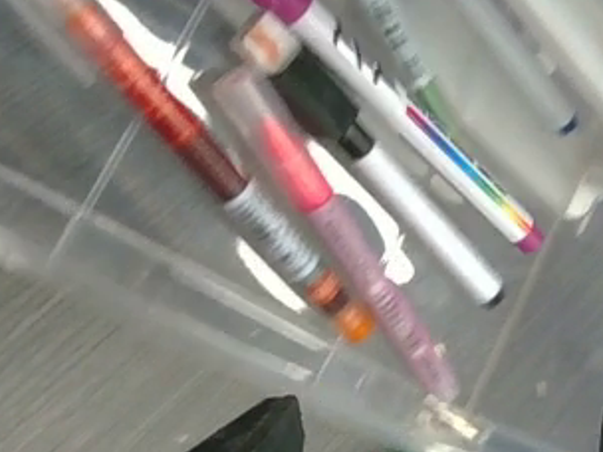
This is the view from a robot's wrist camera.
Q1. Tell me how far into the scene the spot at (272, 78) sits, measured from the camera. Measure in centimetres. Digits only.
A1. 22.7

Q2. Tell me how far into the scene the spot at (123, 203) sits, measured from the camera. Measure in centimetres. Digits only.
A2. 29.1

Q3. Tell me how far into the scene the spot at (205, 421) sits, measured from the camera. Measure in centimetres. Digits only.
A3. 31.5

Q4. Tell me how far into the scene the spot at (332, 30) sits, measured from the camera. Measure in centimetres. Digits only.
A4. 22.9

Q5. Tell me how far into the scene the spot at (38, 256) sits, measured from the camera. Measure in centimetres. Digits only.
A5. 28.0

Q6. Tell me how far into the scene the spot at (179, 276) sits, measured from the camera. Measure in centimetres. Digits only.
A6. 30.4

